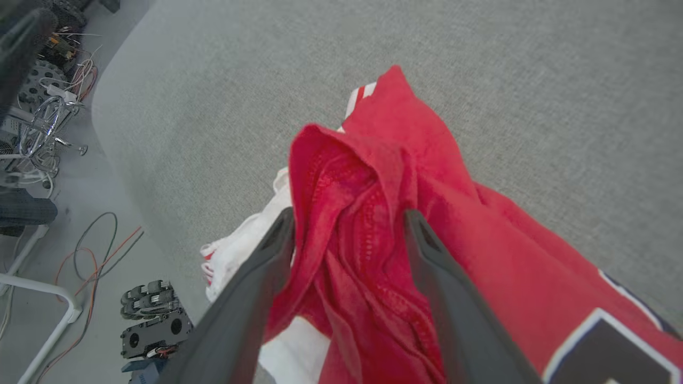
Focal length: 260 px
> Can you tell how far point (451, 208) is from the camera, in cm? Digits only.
11.0
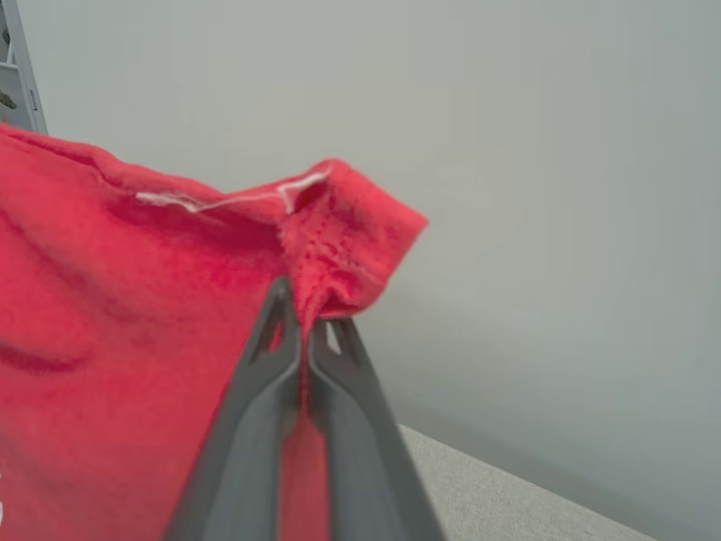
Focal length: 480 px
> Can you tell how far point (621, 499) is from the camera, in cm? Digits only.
63.8
